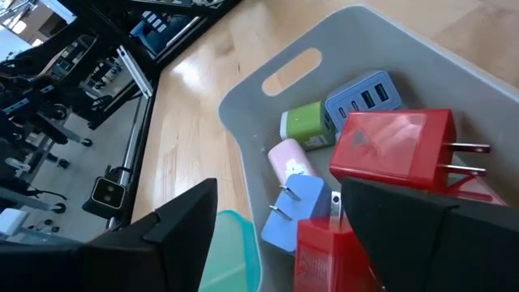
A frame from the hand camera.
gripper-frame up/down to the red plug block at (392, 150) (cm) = up by 0.4
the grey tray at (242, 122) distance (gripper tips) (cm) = 13.4
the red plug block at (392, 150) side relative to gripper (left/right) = right
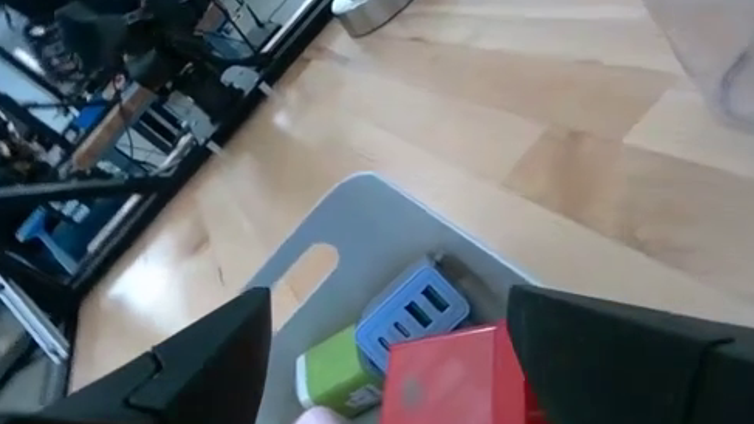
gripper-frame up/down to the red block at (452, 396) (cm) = down by 5.5
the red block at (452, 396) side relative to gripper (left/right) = right
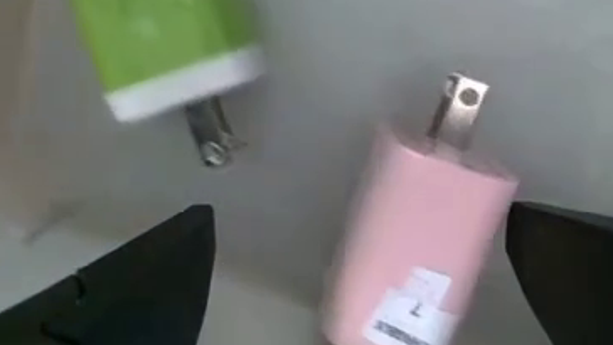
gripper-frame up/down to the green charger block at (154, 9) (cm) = up by 4.2
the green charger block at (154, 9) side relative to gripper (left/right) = left
